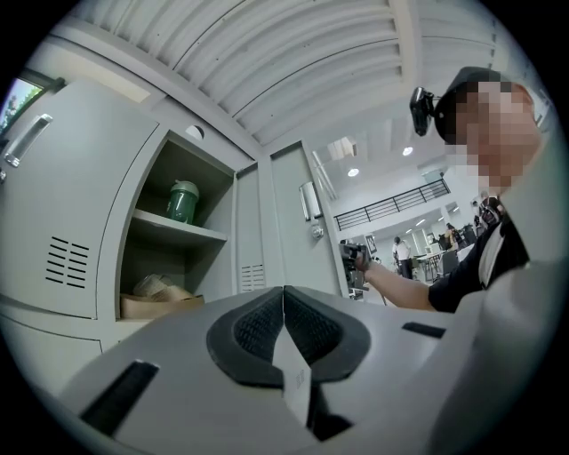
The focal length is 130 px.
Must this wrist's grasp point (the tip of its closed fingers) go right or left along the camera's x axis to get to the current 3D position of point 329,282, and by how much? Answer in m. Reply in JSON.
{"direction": "right", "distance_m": 0.076}

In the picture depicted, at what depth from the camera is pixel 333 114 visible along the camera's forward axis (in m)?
1.057

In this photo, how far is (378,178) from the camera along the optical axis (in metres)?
5.454

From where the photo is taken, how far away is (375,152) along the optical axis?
4.237 meters

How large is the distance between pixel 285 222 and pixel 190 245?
1.262 ft

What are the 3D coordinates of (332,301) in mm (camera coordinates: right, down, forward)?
(32, 50, 77)

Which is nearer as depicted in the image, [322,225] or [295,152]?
[322,225]

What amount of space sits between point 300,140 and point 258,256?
33.4 centimetres

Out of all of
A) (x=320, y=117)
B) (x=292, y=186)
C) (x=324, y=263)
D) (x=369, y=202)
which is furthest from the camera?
(x=369, y=202)

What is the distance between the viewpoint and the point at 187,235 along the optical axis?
0.317m

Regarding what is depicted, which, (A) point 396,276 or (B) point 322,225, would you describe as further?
(A) point 396,276

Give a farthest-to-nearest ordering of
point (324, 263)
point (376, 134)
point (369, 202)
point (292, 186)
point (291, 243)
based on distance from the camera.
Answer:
point (369, 202), point (376, 134), point (292, 186), point (291, 243), point (324, 263)

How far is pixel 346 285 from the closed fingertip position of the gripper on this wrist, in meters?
0.152

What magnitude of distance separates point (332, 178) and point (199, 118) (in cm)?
562.1

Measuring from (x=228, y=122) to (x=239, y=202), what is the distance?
3.896ft

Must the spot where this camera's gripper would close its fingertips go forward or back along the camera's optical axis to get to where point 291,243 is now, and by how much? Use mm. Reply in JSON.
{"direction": "forward", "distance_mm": 177}

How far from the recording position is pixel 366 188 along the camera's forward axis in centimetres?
571.7

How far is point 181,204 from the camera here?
1.043ft

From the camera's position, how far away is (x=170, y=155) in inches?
11.90

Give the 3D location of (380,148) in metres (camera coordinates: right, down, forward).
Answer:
(3.670, -2.921, 4.059)

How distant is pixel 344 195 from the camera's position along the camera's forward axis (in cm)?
631.9

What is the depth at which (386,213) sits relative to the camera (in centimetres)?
540.2

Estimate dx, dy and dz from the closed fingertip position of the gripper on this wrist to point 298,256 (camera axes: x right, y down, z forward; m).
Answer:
(0.022, 0.011, 0.162)

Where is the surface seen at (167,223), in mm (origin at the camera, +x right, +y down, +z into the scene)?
(-266, -4, 252)

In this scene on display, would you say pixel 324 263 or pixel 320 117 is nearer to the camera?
pixel 324 263

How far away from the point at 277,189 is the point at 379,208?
6.957m

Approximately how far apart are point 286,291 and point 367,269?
12.14 inches
